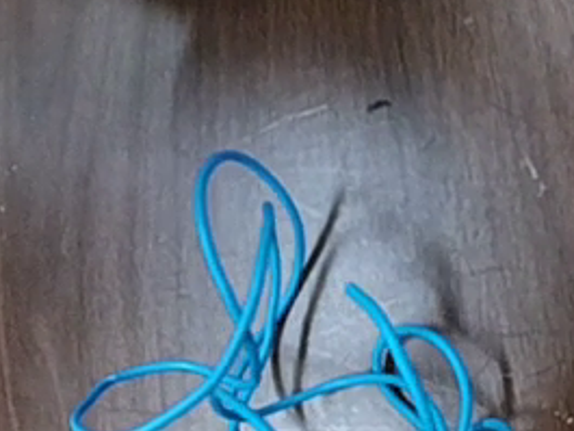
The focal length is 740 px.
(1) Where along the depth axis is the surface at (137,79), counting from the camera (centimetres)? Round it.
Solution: 19
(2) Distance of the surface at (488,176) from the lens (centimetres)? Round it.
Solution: 14
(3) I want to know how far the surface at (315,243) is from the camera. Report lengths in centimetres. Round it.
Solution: 16
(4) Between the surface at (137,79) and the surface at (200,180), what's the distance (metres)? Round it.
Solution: 0.04
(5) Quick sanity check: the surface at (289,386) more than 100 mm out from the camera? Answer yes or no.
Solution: Yes.
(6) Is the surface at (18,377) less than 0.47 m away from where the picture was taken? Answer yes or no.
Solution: Yes.
